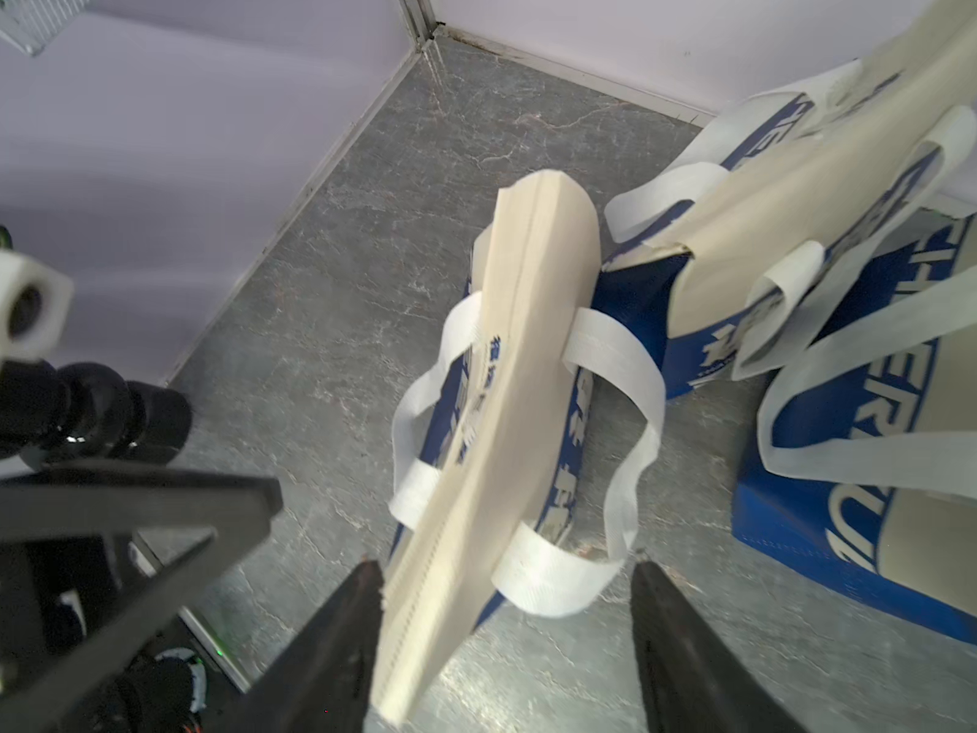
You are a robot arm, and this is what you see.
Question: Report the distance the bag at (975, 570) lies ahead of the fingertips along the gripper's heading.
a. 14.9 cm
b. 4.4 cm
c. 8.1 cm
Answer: b

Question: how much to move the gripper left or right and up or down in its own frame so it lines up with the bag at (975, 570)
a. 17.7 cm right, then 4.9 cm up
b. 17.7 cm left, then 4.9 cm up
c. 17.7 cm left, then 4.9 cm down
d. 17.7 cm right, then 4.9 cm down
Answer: d

